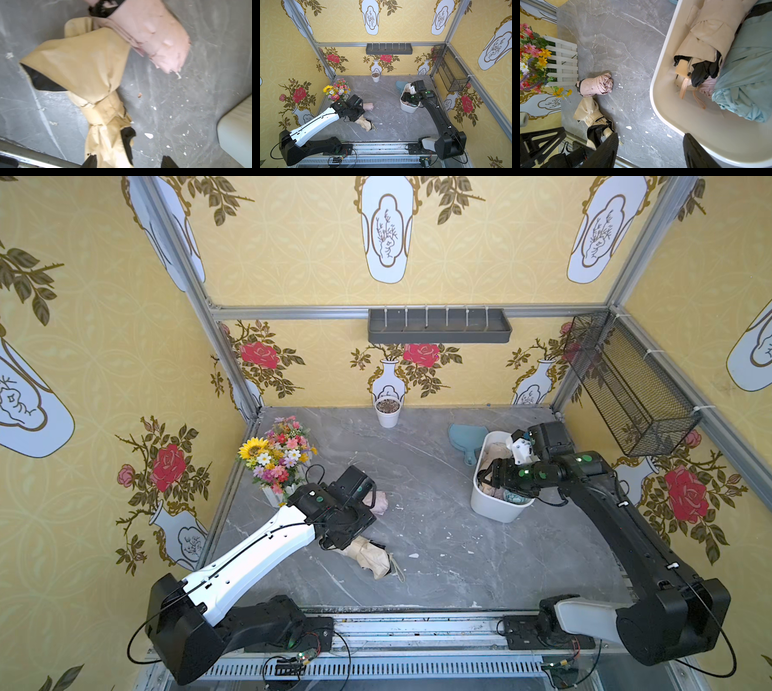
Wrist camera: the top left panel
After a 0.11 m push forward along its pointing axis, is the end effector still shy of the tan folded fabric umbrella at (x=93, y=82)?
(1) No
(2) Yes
1

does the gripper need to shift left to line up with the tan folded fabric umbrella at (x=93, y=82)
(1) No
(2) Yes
2

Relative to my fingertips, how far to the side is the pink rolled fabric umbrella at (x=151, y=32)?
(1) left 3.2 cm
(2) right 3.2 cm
2

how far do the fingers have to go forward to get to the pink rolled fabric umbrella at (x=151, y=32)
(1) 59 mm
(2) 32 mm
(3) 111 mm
3

